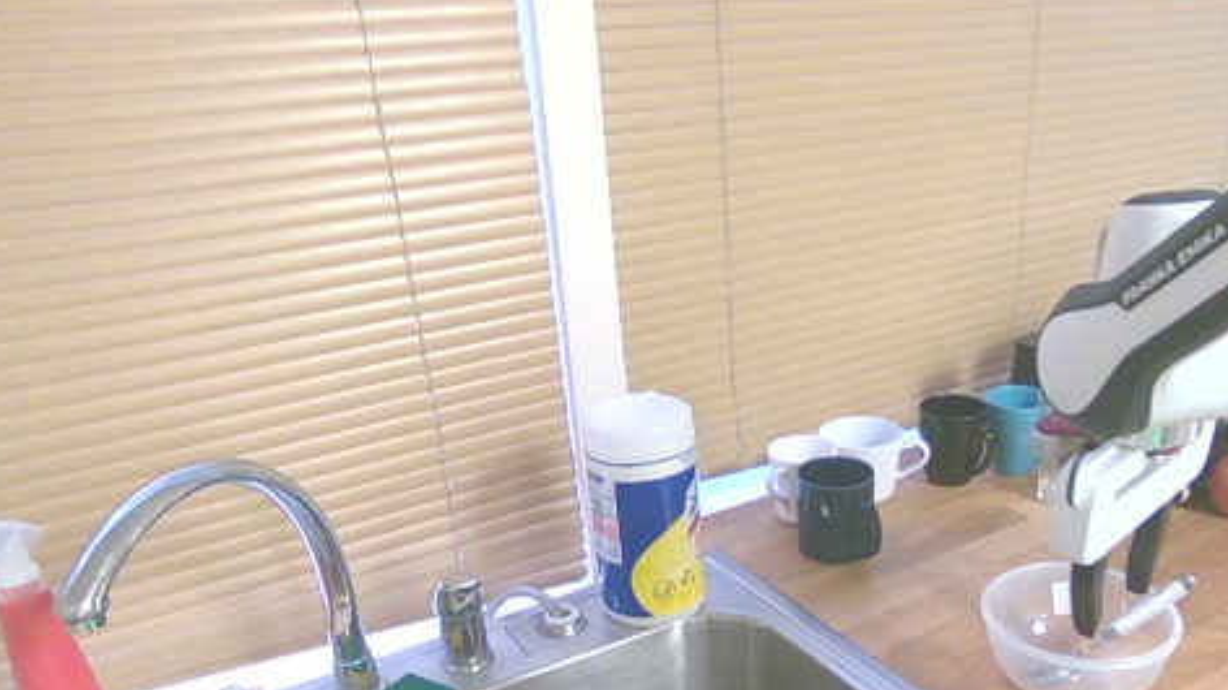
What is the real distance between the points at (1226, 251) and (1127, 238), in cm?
19.2
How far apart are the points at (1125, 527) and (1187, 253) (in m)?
0.296
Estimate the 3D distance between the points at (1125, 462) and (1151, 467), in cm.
5.6
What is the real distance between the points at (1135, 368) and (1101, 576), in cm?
26.0
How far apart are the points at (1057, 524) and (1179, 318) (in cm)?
23.7
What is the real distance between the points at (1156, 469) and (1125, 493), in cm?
4.9
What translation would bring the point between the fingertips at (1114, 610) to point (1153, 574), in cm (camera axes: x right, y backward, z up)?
3.7, -0.8, 3.0
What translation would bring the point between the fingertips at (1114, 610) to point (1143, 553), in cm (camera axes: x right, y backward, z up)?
2.6, -0.5, 4.8
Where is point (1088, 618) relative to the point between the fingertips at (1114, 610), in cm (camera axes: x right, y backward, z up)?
-3.8, 4.0, -0.1
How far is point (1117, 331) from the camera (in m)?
0.601
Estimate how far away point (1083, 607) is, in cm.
82.9
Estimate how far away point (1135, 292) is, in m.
0.584
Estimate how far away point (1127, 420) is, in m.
0.624
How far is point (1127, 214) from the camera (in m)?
0.707
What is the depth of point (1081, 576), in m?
0.813
